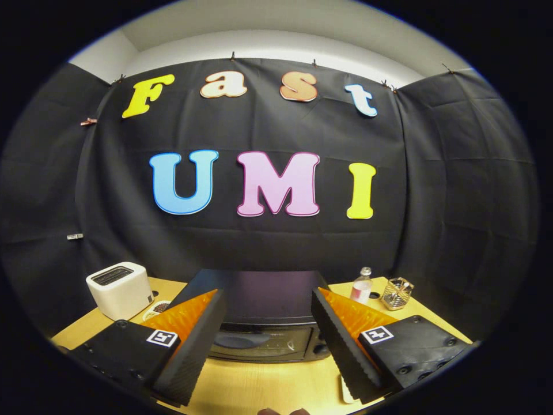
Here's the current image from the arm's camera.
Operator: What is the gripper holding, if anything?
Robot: Nothing.
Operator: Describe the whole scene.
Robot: A fisheye view shows a light wooden table with a dark, boxy appliance in the middle, a white toaster on the left, and a small bottle and a metal holder on the right. Black cloth hangs behind the table with large colorful letters spelling "Fast UMI". Two gripper fingers with orange inner parts reach in from the bottom of the view.
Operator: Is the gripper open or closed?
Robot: The gripper is open.
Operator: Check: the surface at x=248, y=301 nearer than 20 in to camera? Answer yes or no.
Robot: Yes
